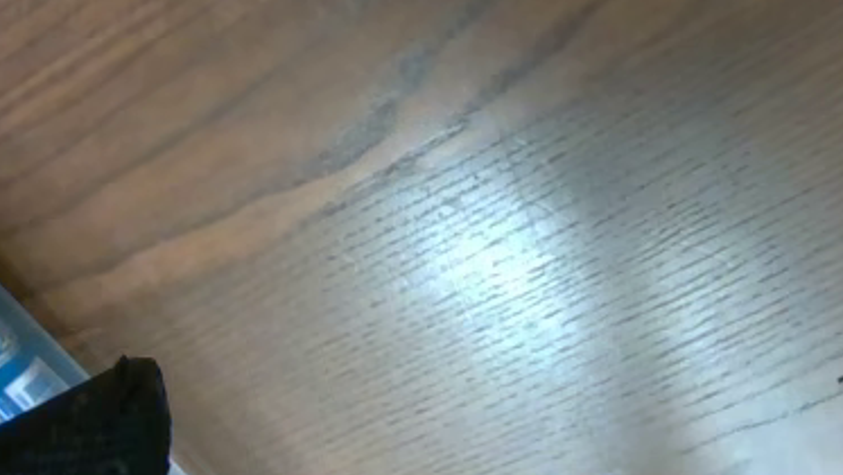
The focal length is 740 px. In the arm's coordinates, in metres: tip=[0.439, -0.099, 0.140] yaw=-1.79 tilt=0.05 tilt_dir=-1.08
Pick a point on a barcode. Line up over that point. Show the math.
Barcode: at (30, 385)
Going straight down, the gripper lands at: (515, 80)
Gap right in the image ≈ -0.172 m
Gap up in the image ≈ -0.106 m
Image right, in the arm's axes = (cos(yaw), sin(yaw)) = (cos(-1.79), sin(-1.79)) = (-0.217, -0.976)
Image up, in the arm's axes = (-sin(yaw), cos(yaw)) = (0.976, -0.217)
Move = gap right × image right + gap up × image up = -0.172 × (-0.217, -0.976) + (-0.106) × (0.976, -0.217) = (-0.066, 0.191) m
New position = tip + move = (0.439, -0.099) + (-0.066, 0.191) = (0.373, 0.092) m
Length of the move = √((-0.066)² + 0.191²) = 0.202 m
Already lined up (within 0.02 m)? 0.202 ≥ 0.02, so no
